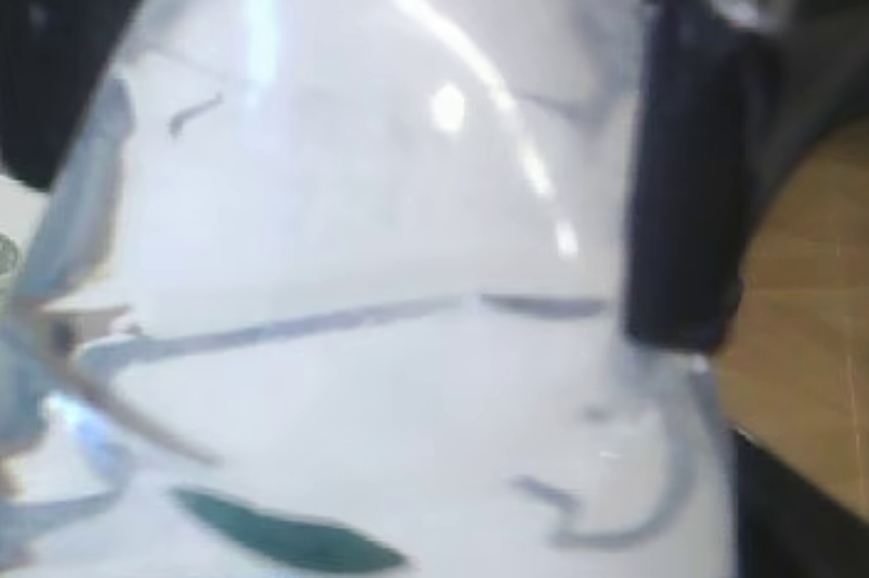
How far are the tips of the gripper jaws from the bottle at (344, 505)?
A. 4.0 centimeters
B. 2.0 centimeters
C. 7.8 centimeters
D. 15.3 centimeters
A.
